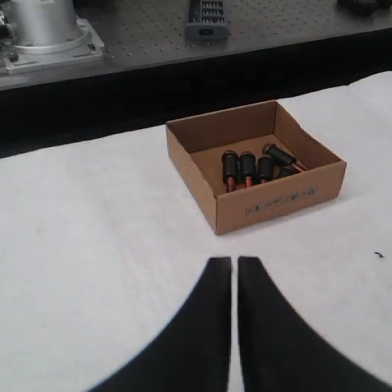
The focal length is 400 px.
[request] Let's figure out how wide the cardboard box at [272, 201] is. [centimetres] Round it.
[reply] ~15 centimetres
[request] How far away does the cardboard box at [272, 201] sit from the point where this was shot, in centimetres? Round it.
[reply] ~40 centimetres
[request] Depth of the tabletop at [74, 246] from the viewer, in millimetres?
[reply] ~383 millimetres
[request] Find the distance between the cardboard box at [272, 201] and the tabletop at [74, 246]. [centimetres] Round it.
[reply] ~19 centimetres
